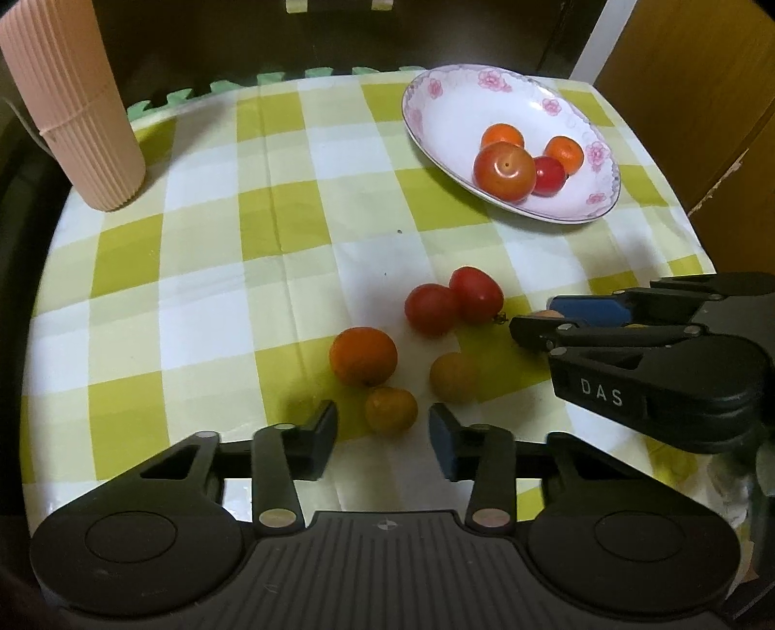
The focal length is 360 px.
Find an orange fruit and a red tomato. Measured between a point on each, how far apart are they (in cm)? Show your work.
Orange fruit: at (362, 355), depth: about 16.5 cm
Red tomato: at (480, 296), depth: about 19.2 cm
Gap across the image: about 6.9 cm
Depth gap = 19.2 - 16.5 = 2.7 cm
Straight-line distance = sqrt(gap across the image^2 + depth gap^2) = sqrt(6.9^2 + 2.7^2) = 7.4 cm
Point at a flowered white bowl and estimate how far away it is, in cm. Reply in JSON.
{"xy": [450, 103], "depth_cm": 26.0}
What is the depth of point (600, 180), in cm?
23.8
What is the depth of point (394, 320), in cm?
20.2
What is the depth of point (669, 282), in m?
0.149
